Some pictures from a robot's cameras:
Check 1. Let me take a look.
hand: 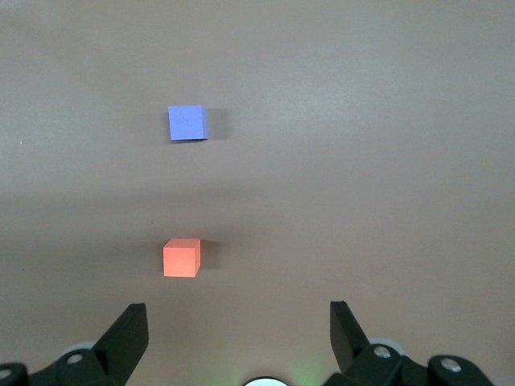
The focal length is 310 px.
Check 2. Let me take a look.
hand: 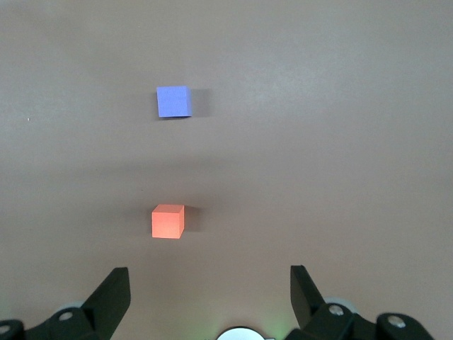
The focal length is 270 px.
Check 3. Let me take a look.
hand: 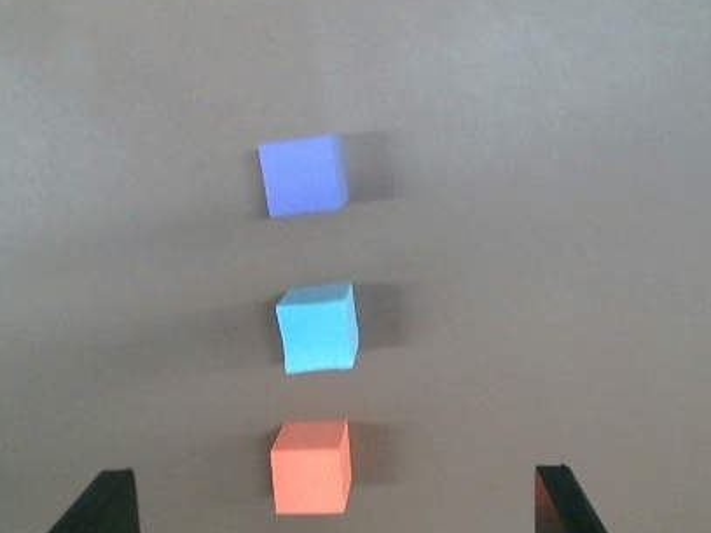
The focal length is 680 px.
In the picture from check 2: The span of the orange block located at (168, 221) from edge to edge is 7.8 cm.
